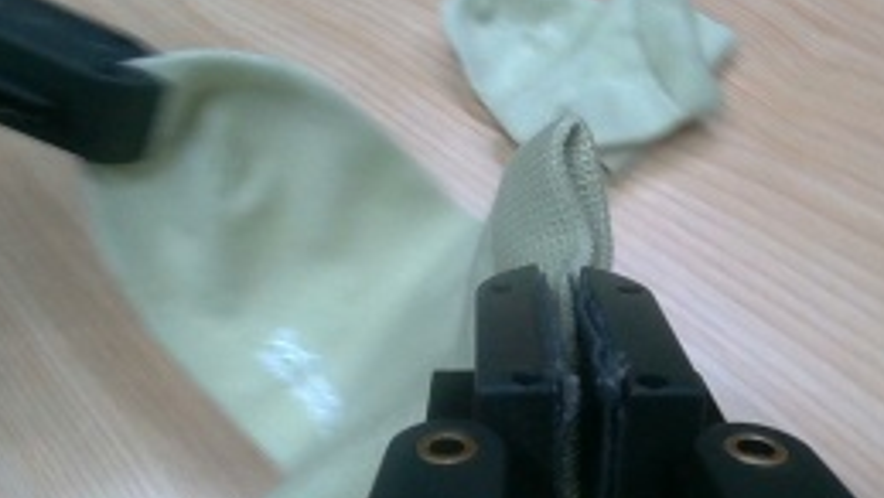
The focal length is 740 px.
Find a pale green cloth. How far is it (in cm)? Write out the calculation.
Position in the image: (612, 63)
Endpoints: (473, 85), (730, 50)
Apparent size = sqrt((730 - 473)^2 + (85 - 50)^2) = 259 px
True size ≈ 9.2 cm
Depth = focal length * true size / apparent size = 740 * 9.2 / 259 = 26.3 cm
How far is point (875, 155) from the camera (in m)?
0.240
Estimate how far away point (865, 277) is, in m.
0.217
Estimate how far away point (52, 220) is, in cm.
25.5
